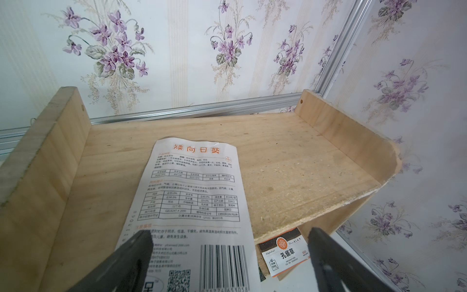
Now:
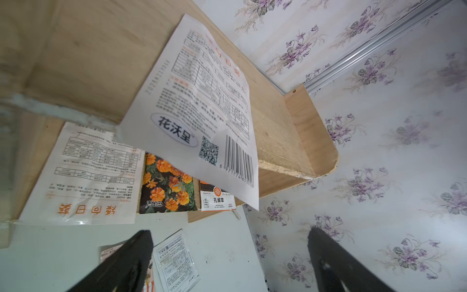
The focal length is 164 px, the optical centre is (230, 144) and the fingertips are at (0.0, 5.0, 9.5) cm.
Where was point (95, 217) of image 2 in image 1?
out of view
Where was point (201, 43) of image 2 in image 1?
[168, 161]
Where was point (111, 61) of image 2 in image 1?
[87, 255]
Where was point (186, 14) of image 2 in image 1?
[156, 141]
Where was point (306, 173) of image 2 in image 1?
[357, 193]
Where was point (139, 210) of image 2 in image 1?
out of view
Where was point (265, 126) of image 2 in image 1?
[267, 179]
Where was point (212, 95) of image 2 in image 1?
[180, 210]
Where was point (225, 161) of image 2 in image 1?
[199, 283]
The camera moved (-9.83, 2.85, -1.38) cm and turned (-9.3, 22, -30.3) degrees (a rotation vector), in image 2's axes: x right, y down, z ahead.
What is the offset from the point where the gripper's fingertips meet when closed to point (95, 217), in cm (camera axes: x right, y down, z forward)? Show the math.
In image 1: out of view, so can't triangulate
Depth by eye: about 21.5 cm
Right of the camera: about -17.8 cm
Down from the camera: about 9.1 cm
From the fingertips = (right, down, depth) - fingertips = (-17.8, 9.1, 21.5) - (0.0, 5.0, 9.5) = (-17.8, 4.1, 12.0) cm
If I closed now, would that point be between the fingertips? no
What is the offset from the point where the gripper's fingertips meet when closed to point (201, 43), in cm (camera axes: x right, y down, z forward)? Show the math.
In image 1: (168, 161)
Lens distortion: small
Corrected for the turn = (168, 161) rotated by (9.3, -22, 30.3) degrees = (88, 73)
Parallax in x = 88 - 201 = -113 px
Pixels from centre = 88 - 230 = -142 px
Depth = (focal length * move right - pixels from centre * move ahead) / parallax = (164 * (-9.83) - (-142) * (-1.38)) / (-113) = (-1612.12 - 195.96) / (-113) = -1808.08 / (-113) = 16.0 cm
Right of the camera: about -2.8 cm
Down from the camera: about -9.2 cm
From the fingertips = (right, down, depth) - fingertips = (-2.8, -9.2, 16.0) - (0.0, 5.0, 9.5) = (-2.8, -14.2, 6.5) cm
If I closed now, would that point be between the fingertips? no
